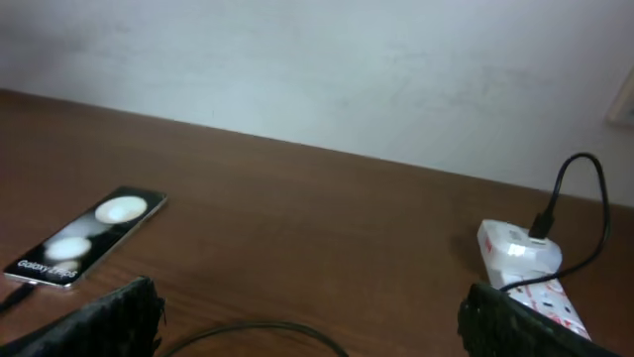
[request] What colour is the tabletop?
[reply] Dark reddish brown
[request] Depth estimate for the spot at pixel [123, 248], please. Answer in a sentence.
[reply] Relative to the camera, the spot at pixel [123, 248] sits at a depth of 0.344 m.
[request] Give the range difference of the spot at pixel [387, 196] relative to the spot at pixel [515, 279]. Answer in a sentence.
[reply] The spot at pixel [387, 196] is more remote from the camera than the spot at pixel [515, 279] by 0.181 m.
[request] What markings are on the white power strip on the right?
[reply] Small red markings
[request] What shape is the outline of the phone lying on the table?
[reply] A flat rectangle
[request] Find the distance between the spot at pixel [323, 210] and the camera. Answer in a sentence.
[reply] The camera sees the spot at pixel [323, 210] at a depth of 0.452 m.
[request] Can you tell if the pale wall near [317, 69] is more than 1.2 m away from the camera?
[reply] No
